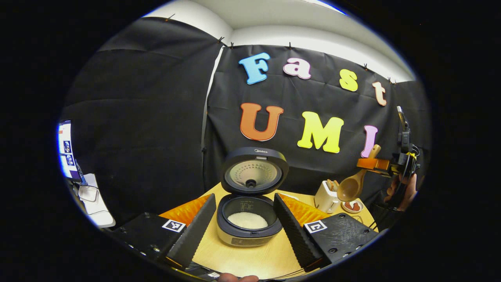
**If a gradient fades the image to black at its top edge, which of the white rice or the lid would be dimmed more?**
the lid

**Printing this photo line by line beginning at the top, would the lid start printing earlier than the white rice?**
yes

